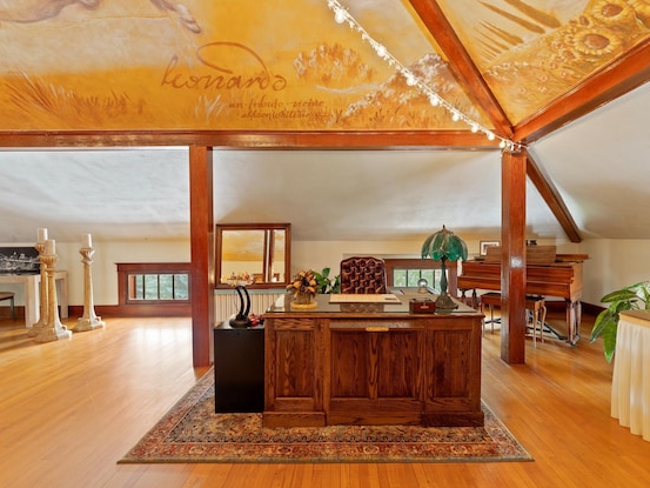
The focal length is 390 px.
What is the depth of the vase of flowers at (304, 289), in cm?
295.1
